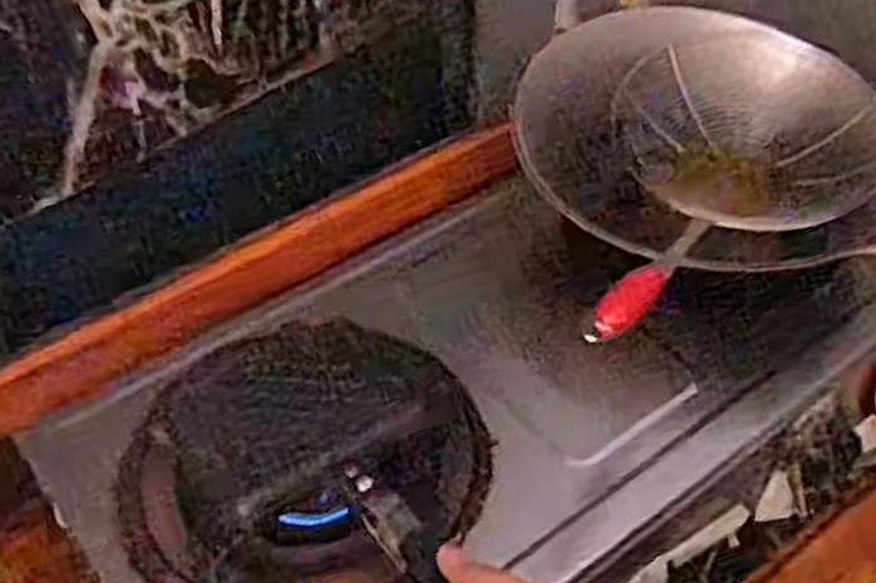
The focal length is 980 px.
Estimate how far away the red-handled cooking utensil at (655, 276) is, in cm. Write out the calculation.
Opposite edges: (584, 326), (767, 170)
Physical span ≈ 17.2 cm
Apparent span = sqrt((767 - 584)^2 + (326 - 170)^2) = 240 px
Distance = focal length * physical span / apparent span = 980 * 17.2 / 240 = 70.2 cm
